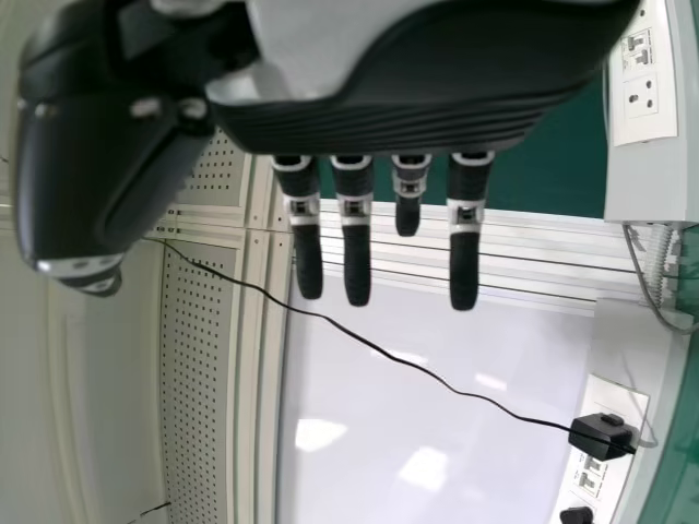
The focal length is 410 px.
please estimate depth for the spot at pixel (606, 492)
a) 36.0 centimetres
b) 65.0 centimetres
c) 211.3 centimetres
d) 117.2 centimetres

a

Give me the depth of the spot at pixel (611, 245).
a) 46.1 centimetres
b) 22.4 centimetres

a

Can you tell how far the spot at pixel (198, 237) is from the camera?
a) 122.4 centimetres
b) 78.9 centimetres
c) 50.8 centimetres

b

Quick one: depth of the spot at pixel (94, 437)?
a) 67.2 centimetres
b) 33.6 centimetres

a

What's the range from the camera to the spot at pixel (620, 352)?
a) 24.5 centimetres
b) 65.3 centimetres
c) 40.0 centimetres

c

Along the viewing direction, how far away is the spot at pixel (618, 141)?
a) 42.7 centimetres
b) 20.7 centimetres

a

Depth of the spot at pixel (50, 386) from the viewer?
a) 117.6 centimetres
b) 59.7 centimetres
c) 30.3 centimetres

b

